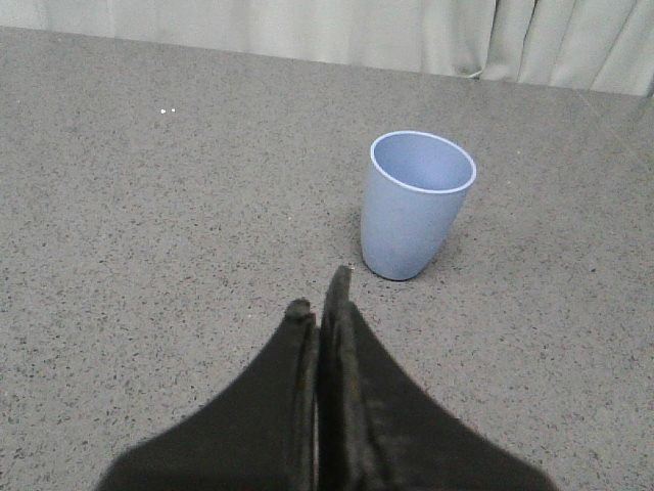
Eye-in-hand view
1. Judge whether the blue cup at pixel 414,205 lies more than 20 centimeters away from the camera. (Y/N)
Y
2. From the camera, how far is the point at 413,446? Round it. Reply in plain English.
Roughly 7 centimeters.
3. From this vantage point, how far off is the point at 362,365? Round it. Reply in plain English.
Roughly 9 centimeters from the viewpoint.
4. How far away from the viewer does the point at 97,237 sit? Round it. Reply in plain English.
41 centimeters from the camera.
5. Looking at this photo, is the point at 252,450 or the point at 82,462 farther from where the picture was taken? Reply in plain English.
The point at 82,462 is further away.
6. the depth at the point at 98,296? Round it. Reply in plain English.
About 37 centimeters from the camera.
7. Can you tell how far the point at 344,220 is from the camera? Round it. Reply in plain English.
Estimated at 47 centimeters.
